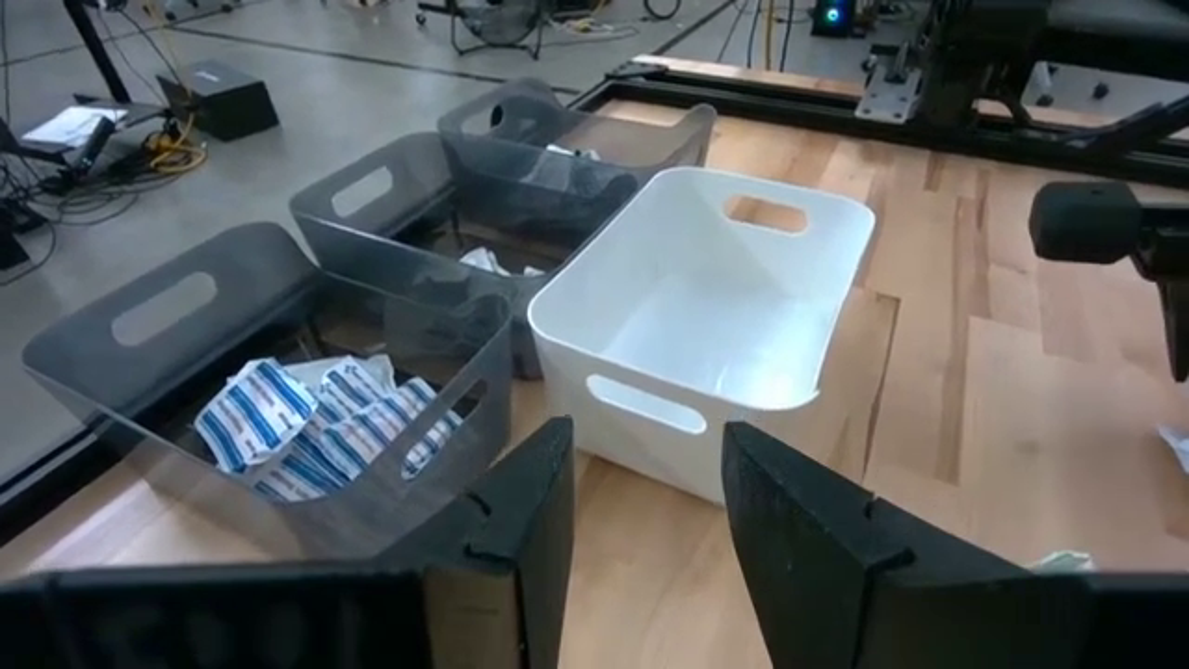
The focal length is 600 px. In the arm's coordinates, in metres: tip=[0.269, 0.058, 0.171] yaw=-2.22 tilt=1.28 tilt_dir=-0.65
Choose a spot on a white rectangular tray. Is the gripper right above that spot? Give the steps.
White rectangular tray: at (716, 326)
Spot straight below the gripper: below the image
Error right in the image ≈ 0.070 m
Error up in the image ≈ 0.250 m
Image right, in the arm's axes = (cos(yaw), sin(yaw)) = (cos(-2.22), sin(-2.22)) = (-0.605, -0.797)
Image up, in the arm's axes = (-sin(yaw), cos(yaw)) = (0.797, -0.605)
Move = error right · image right + error up · image up = 0.070 · (-0.605, -0.797) + 0.250 · (0.797, -0.605) = (0.157, -0.207) m
New position = tip + move = (0.269, 0.058) + (0.157, -0.207) = (0.426, -0.149) m
Distance to move = √(0.157² + (-0.207)²) = 0.260 m
Lined up (within 0.02 m)? 0.260 ≥ 0.02, so no
